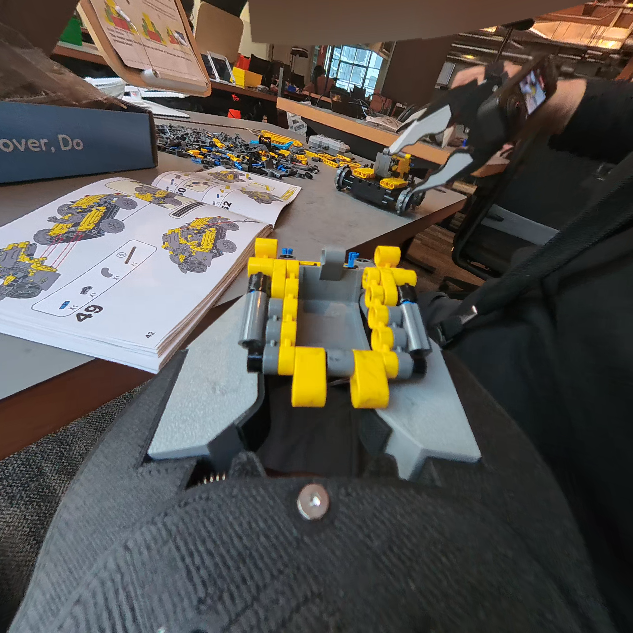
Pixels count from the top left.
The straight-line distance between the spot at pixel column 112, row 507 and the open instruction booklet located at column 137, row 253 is 16.5cm.
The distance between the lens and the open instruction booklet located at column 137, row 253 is 17.4cm.
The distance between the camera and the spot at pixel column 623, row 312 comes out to 15.8cm.
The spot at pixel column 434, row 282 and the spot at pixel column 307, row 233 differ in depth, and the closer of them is the spot at pixel column 307, row 233.
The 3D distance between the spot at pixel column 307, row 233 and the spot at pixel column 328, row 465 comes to 21.4cm.
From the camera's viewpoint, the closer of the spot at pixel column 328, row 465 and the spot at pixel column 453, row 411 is the spot at pixel column 453, row 411.
